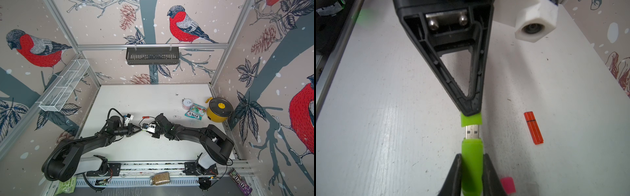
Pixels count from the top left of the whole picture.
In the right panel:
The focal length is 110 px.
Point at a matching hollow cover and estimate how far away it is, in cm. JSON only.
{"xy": [471, 120], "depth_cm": 9.4}
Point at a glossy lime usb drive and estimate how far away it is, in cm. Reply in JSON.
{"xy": [472, 152], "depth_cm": 8.9}
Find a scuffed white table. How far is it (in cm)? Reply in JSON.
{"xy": [383, 102], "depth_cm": 16.6}
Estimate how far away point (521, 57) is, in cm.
28.5
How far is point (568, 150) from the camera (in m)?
0.211
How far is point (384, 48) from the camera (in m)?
0.201
